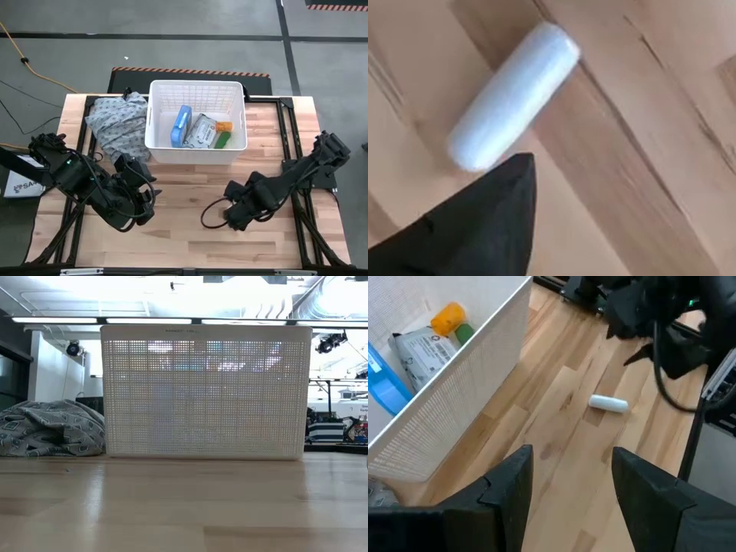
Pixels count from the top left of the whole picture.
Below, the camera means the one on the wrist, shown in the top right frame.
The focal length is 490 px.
In camera coordinates, the surface at 412,106 has a depth of 25.7 cm.
The distance between the camera and the white tube located at 512,98 comes out to 23.3 cm.
Of the surface at 440,254 and the surface at 515,11, nearest the camera position is the surface at 440,254.
The camera depth at the surface at 512,49 is 25.0 cm.
